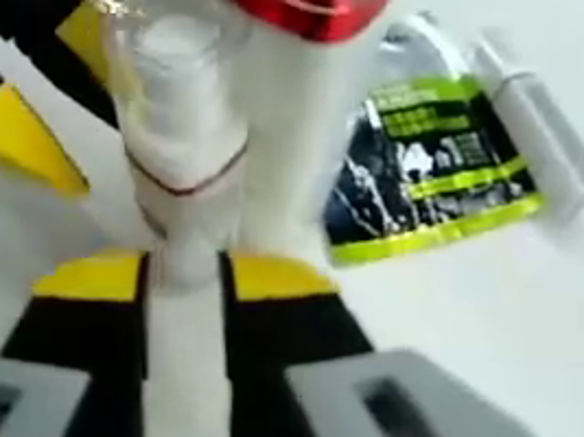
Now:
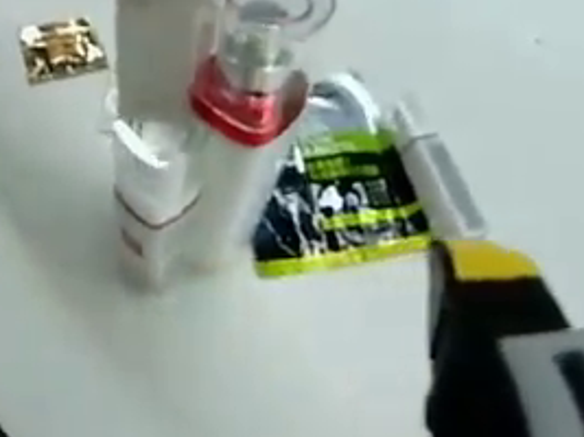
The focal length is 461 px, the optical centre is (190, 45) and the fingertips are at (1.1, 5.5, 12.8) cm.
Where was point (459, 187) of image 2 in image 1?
[567, 134]
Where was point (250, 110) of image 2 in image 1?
out of view
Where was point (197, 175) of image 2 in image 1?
[240, 104]
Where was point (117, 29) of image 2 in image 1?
out of view
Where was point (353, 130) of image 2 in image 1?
[432, 77]
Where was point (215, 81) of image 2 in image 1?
out of view
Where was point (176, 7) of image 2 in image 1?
out of view
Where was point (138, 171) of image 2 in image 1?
[151, 100]
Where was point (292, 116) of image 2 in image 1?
[377, 1]
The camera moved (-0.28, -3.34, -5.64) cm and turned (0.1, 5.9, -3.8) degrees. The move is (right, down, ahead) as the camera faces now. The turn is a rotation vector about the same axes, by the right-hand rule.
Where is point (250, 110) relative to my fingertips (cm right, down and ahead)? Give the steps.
In image 1: out of view, so can't triangulate
Depth ≈ 15.3 cm
Right of the camera = (x − centre x) × depth ÷ focal length = (250 − 190) × 15.3 ÷ 461 = 2.0 cm
Down from the camera = (y − centre y) × depth ÷ focal length = (110 − 45) × 15.3 ÷ 461 = 2.2 cm
Offset = (right, down, depth) − fingertips = (2.0, 2.2, 15.3) − (1.1, 5.5, 12.8) = (0.9, -3.3, 2.5) cm
Would the fingertips close on that exact spot? no
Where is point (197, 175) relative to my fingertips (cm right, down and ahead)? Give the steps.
In image 1: (240, 104)
Lens distortion: small
Corrected for the turn = (240, 104) rotated by (-0.1, -5.9, 3.8) degrees = (188, 106)
Parallax in y = 106 − 175 = -69 px
Pixels from centre = 106 − 45 = 61 px
Depth = (focal length × move down − pixels from centre × move ahead) ÷ parallax = (461 × (-3.34) − 61 × (-5.64)) ÷ (-69) = (-1539.74 − (-344.04)) ÷ (-69) = -1195.7 ÷ (-69) = 17.3 cm
Right of the camera ≈ 0.3 cm
Down from the camera ≈ 5.1 cm
Offset = (right, down, depth) − fingertips = (0.3, 5.1, 17.3) − (1.1, 5.5, 12.8) = (-0.8, -0.4, 4.5) cm
Would the fingertips close on that exact spot? no
